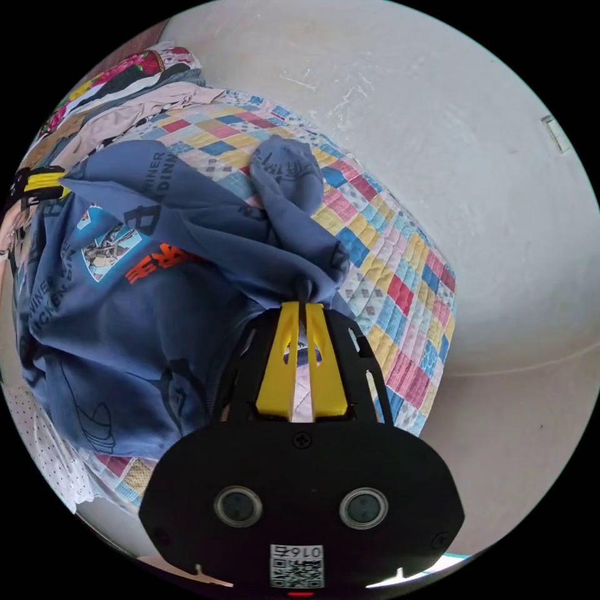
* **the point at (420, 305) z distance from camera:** 315 millimetres
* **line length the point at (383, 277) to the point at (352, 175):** 268 millimetres
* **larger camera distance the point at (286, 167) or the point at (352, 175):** the point at (352, 175)
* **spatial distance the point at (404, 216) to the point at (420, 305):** 253 millimetres
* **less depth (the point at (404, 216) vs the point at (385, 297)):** the point at (385, 297)
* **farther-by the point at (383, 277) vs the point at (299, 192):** 40 millimetres
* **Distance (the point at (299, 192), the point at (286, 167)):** 83 millimetres
